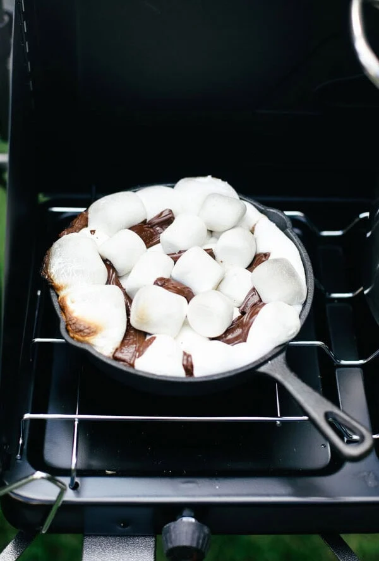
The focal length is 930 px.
How far off is the skillet handle at pixel <322, 413> from whoever took this picture? -> Approximately 66.5 cm.
Estimate, in the real 3D scene, the distance from the skillet handle at pixel <322, 413> to the spot at <275, 402>. -> Somewhere around 13.1 cm.
How far off is the toasted marshmallow at pixel <95, 315> from whoever took this picture? -> Around 71.3 cm.
